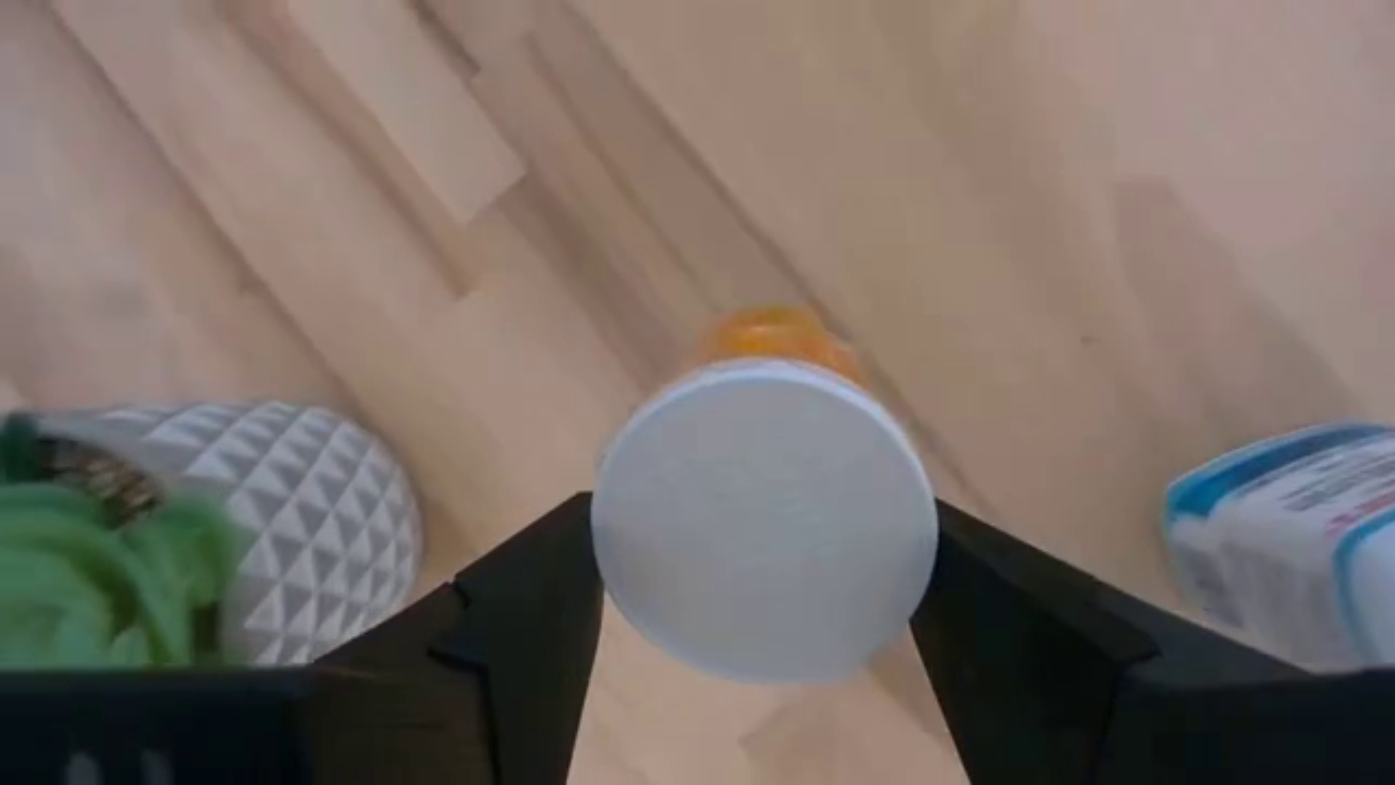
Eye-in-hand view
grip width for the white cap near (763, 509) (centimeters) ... 4.4
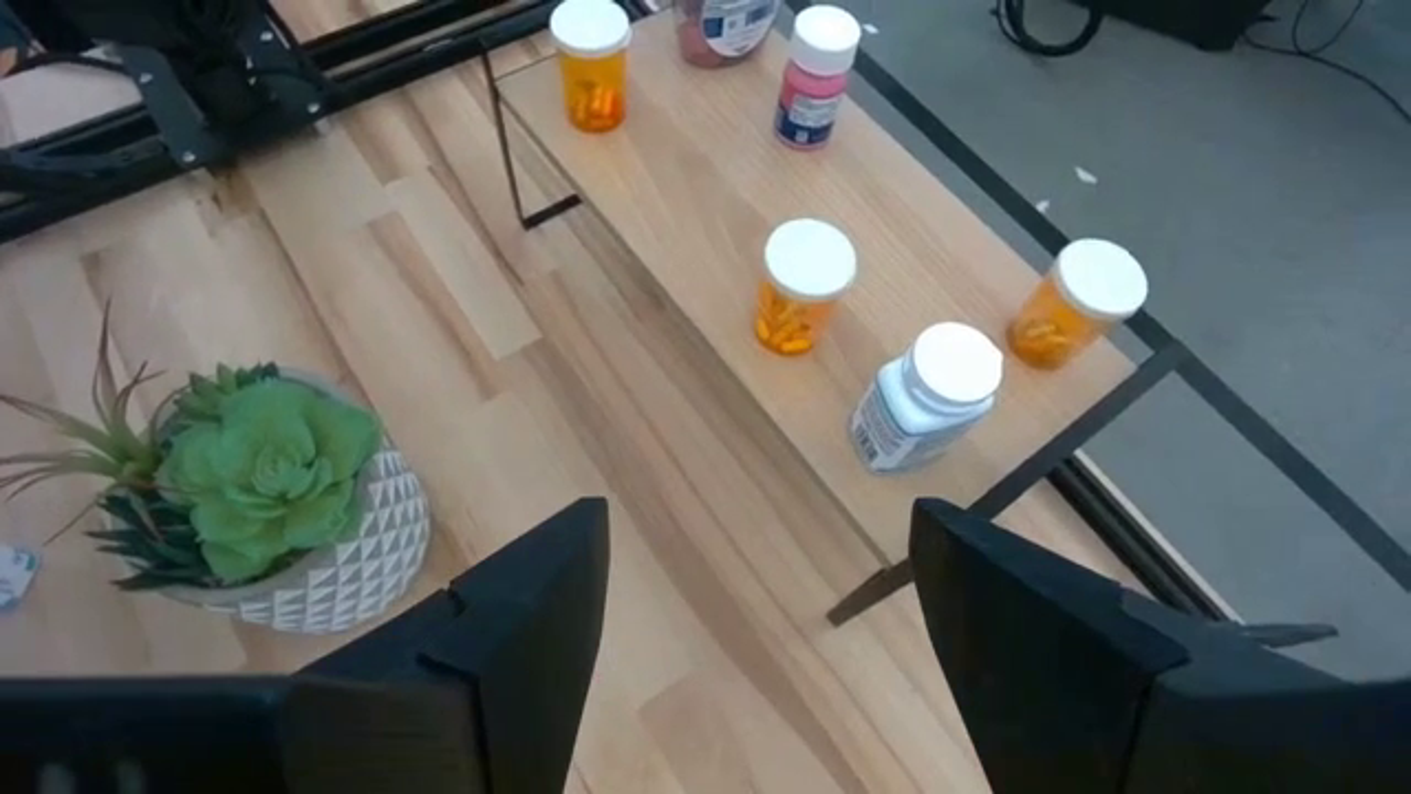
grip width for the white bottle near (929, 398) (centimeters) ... 4.3
